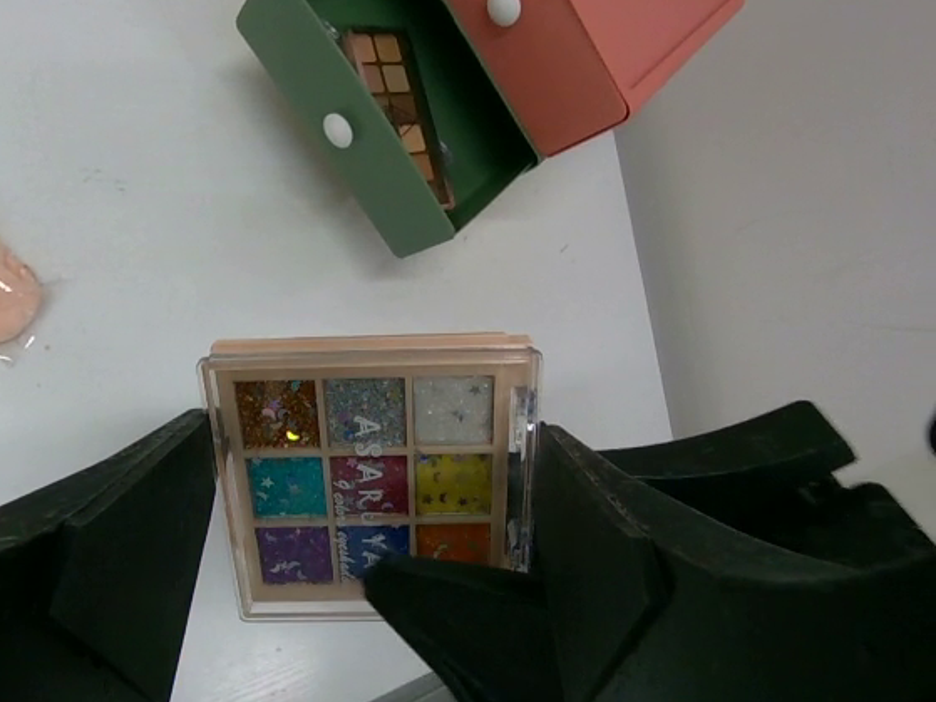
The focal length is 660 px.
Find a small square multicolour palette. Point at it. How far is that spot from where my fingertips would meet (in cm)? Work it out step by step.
Where the fingertips would meet: at (373, 433), depth: about 14.9 cm
Small square multicolour palette: at (369, 449), depth: about 14.5 cm
Forward = object depth - fingertip depth = 14.5 - 14.9 = -0.4 cm
Right of the fingertips: about -0.1 cm
Down from the fingertips: about 0.3 cm
Total distance = sqrt(forward^2 + right^2 + down^2) = sqrt((-0.4)^2 + (-0.1)^2 + 0.3^2) = 0.5 cm
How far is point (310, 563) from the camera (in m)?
0.16
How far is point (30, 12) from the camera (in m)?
0.41
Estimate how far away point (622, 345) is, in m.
0.70
